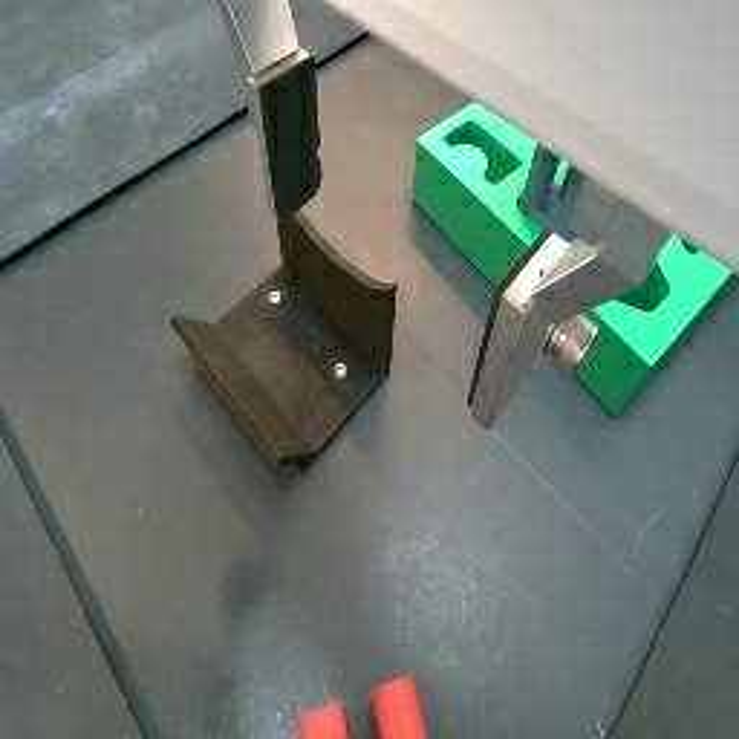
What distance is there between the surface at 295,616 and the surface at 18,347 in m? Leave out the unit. 0.276
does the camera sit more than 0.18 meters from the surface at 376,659 Yes.
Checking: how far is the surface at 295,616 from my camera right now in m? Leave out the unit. 0.268
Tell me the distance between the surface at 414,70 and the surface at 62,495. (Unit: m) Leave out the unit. 0.484
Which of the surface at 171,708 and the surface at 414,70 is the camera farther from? surface at 414,70
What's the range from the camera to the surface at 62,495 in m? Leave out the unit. 0.300
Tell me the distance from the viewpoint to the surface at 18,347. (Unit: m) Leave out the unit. 0.353
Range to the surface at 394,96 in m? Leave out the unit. 0.508
